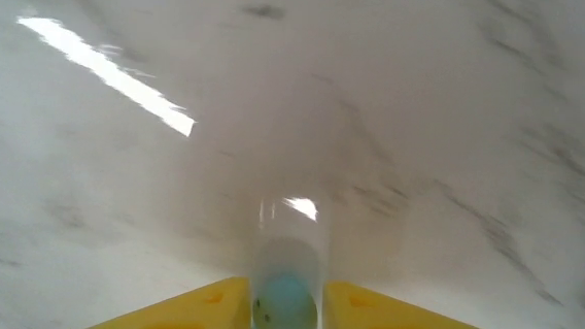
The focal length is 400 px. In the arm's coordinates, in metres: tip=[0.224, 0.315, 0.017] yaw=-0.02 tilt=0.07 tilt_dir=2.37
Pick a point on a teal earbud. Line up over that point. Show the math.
Teal earbud: at (285, 315)
Where the gripper would land: (291, 292)
Offset right in the image ≈ -0.002 m
Offset up in the image ≈ -0.004 m
Image right, in the arm's axes = (cos(yaw), sin(yaw)) = (cos(-0.02), sin(-0.02)) = (1.000, -0.020)
Image up, in the arm's axes = (-sin(yaw), cos(yaw)) = (0.020, 1.000)
Move = offset right * image right + offset up * image up = -0.002 * (1.000, -0.020) + (-0.004) * (0.020, 1.000) = (-0.002, -0.004) m
Target = tip + move = (0.224, 0.315) + (-0.002, -0.004) = (0.222, 0.311) m
Distance to move = sqrt((-0.002)^2 + (-0.004)^2) = 0.004 m
Lined up before the move (within 0.02 m)? 0.004 < 0.02, so yes
